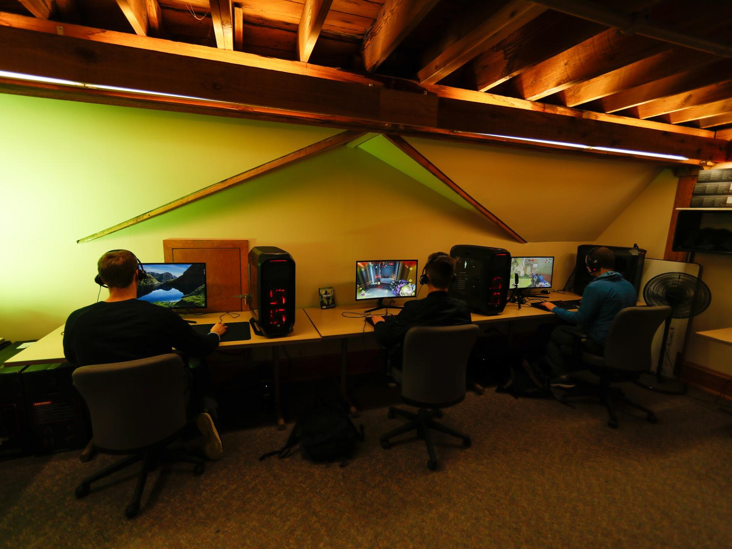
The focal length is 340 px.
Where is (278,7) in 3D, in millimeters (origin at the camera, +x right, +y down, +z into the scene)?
(-430, -1294, 1603)

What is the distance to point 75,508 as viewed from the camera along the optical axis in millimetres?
1677

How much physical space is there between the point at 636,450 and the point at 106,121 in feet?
13.9

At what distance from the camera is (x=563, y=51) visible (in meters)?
1.73

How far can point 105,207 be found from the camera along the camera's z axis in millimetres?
2335

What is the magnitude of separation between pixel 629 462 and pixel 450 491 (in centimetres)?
127

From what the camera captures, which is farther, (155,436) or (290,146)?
(290,146)

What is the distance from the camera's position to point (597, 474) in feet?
7.06

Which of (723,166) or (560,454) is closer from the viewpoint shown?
(560,454)

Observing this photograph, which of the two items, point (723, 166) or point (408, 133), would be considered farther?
point (723, 166)

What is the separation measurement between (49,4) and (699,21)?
2898mm

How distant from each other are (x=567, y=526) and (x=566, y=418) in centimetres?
111

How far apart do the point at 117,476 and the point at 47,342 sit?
93 cm

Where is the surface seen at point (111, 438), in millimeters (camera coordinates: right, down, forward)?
(-1202, 773, 1520)

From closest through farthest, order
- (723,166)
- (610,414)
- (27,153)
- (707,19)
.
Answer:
(707,19)
(27,153)
(610,414)
(723,166)

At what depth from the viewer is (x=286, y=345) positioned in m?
2.82

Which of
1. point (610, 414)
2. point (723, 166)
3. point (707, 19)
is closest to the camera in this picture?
point (707, 19)

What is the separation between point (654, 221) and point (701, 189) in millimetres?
561

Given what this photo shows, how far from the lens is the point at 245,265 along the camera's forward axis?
279cm

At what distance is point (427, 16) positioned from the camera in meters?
1.72

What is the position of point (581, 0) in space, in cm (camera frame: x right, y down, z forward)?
(81, -104, 131)

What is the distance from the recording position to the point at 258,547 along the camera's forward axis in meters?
1.56

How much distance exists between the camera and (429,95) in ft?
6.94
